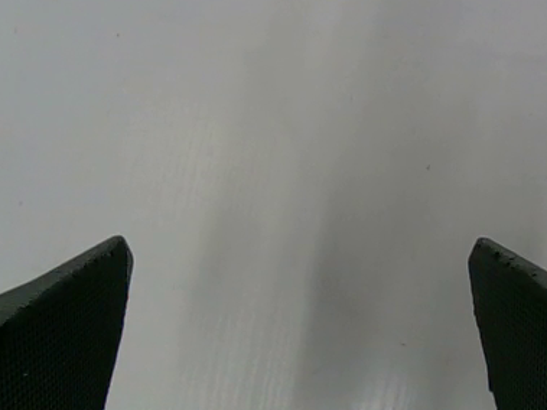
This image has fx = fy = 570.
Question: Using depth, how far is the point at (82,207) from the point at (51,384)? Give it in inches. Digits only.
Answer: 8.8

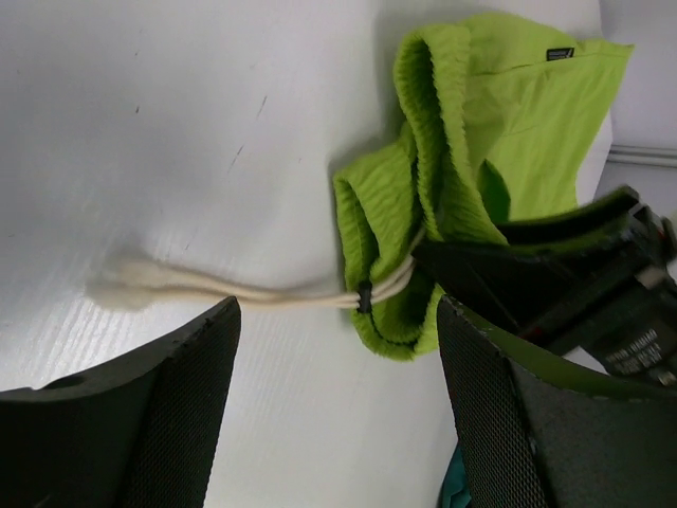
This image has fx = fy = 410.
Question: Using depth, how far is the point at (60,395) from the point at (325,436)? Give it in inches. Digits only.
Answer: 10.0

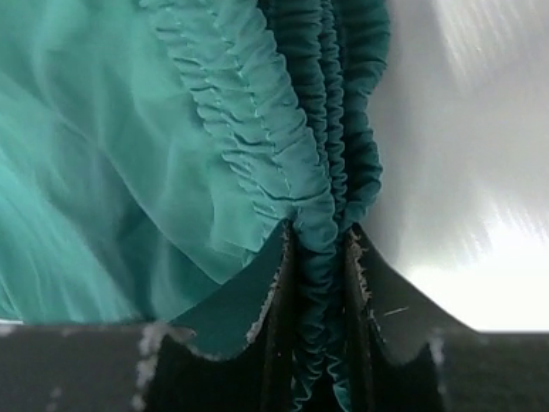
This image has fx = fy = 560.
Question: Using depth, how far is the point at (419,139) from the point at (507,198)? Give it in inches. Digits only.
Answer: 1.3

